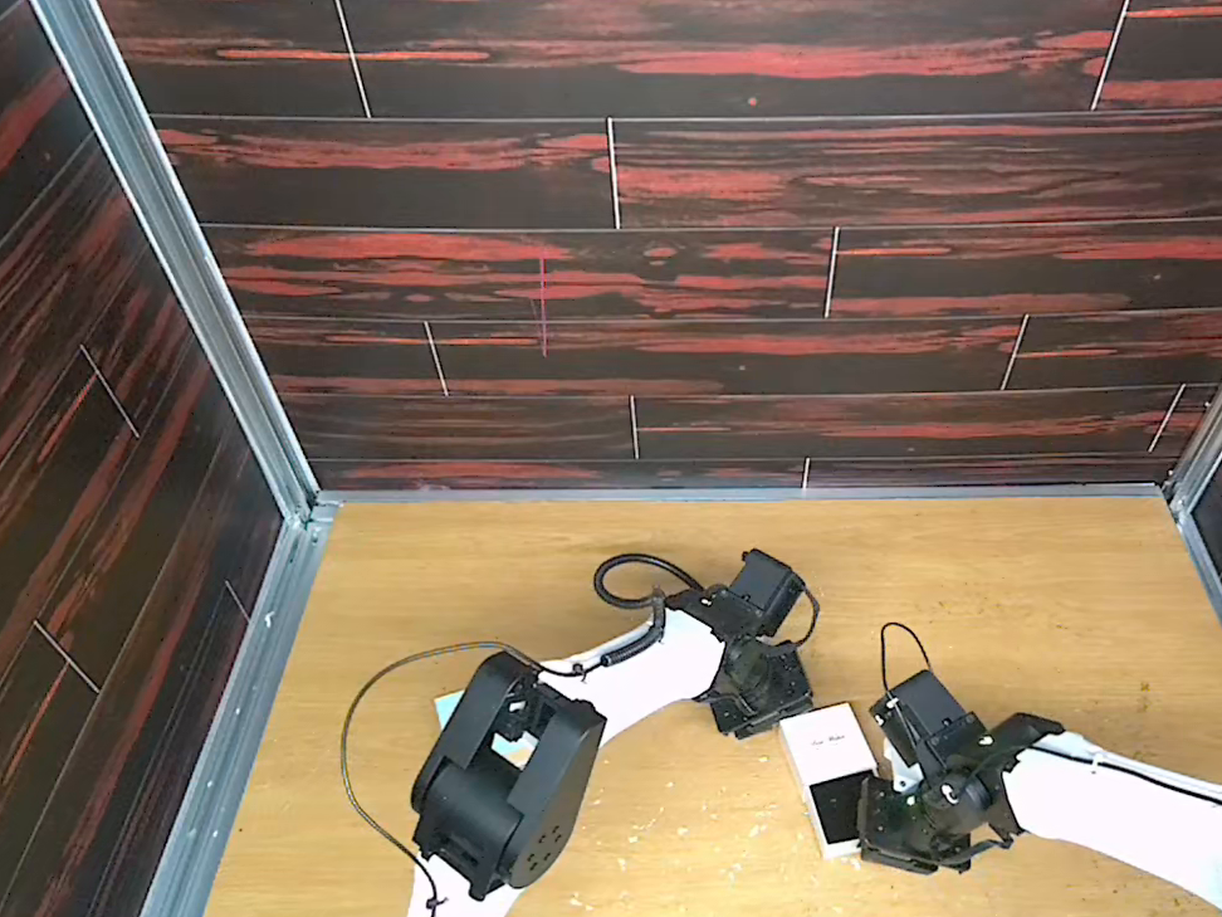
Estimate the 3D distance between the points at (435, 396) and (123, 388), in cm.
33.0
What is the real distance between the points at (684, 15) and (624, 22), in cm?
5.2
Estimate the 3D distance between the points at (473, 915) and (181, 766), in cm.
59.5
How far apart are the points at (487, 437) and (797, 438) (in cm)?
39.5
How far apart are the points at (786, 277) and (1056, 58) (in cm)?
31.4
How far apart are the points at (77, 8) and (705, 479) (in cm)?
79.4
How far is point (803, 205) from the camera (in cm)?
92.8
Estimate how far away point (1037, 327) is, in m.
1.046
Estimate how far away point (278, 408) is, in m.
1.142
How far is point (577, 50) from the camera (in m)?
0.813
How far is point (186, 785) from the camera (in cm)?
100.9
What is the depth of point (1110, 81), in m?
0.840
